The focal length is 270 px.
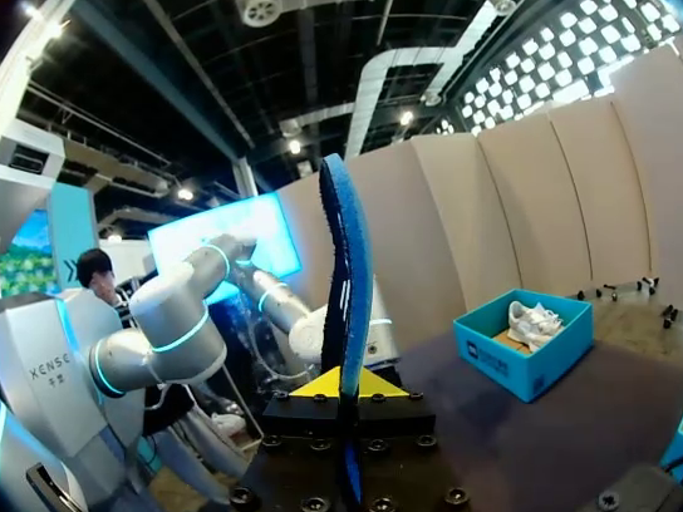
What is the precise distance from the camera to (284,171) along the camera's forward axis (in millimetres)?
6582

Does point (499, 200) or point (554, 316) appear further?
point (499, 200)

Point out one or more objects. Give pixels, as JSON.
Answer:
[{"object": "insole", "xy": [344, 276]}]

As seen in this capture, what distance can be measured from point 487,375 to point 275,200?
5.890 ft

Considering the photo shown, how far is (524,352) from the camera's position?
0.639 m

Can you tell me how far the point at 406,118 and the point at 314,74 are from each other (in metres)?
2.528

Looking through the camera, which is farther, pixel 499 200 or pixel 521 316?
pixel 499 200

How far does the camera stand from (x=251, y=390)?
81.96 inches

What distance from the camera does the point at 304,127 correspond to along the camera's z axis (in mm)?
5575

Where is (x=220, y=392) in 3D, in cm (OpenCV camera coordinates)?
(-116.8, 127.3, 208.3)

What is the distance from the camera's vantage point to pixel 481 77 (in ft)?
13.612

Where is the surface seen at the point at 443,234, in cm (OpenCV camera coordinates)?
(77.7, -17.4, 190.6)

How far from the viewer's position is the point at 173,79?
2.774 meters

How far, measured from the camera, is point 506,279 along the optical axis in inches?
81.88

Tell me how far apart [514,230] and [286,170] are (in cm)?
578.6

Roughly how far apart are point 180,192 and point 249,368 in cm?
484.3

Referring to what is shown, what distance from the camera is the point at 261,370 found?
7.028ft

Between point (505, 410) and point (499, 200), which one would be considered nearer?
point (505, 410)
